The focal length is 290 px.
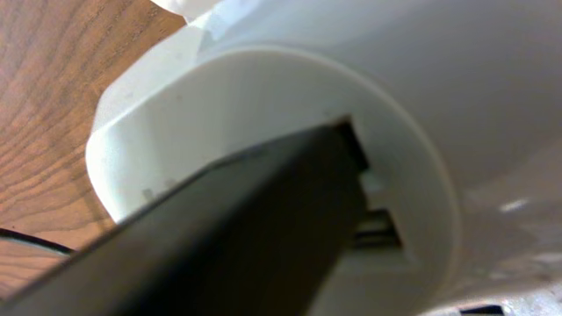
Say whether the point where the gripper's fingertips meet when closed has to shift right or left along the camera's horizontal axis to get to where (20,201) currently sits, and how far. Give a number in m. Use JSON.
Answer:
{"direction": "left", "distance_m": 0.182}

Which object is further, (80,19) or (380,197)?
(80,19)

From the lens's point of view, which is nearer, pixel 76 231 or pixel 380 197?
pixel 380 197

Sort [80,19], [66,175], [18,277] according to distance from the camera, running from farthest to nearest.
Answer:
[18,277]
[66,175]
[80,19]

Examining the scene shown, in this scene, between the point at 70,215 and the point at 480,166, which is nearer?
the point at 480,166

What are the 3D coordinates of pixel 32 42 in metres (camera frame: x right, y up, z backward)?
(-0.108, 0.050, -0.124)

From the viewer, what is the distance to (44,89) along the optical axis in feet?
0.443

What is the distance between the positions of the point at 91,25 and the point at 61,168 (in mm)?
93

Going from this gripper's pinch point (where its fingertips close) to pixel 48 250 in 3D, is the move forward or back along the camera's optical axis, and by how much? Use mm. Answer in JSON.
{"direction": "forward", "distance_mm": 124}

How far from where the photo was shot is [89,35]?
0.110 m

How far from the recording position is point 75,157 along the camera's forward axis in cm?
15.0

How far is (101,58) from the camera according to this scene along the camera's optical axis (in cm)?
11.2

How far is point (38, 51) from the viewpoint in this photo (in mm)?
125

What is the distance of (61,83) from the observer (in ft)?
0.421

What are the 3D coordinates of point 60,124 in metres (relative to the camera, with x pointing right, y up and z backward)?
(-0.110, 0.016, -0.142)

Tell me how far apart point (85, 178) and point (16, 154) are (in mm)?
59

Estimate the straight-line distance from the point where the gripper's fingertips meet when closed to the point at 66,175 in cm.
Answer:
14.0

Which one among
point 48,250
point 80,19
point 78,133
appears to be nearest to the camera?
point 80,19

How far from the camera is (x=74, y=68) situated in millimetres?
121

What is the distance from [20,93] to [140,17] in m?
0.097

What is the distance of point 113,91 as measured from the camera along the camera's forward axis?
117 millimetres

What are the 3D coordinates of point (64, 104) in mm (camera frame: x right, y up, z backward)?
(-102, 25, -134)

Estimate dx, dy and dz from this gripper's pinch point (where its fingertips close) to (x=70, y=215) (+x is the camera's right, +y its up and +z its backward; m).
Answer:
(-0.132, -0.003, -0.085)

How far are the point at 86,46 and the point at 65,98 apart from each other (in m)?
0.034

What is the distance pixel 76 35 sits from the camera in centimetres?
11.2

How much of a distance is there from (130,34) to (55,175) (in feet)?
0.373

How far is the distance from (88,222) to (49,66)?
97mm
